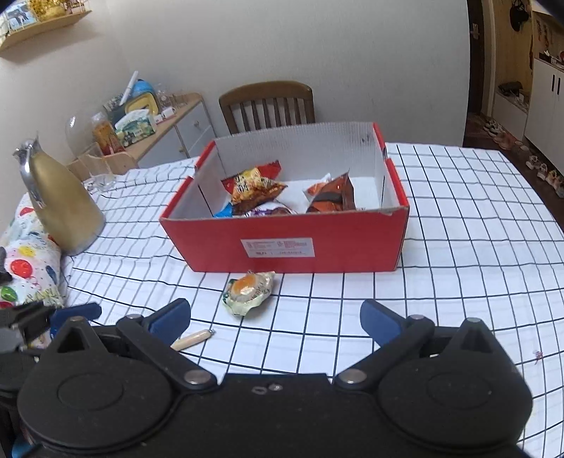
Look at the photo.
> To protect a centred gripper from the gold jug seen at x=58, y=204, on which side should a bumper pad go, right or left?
left
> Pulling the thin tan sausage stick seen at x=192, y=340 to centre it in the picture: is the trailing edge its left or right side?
left
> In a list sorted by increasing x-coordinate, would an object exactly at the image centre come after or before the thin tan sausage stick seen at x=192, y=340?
after
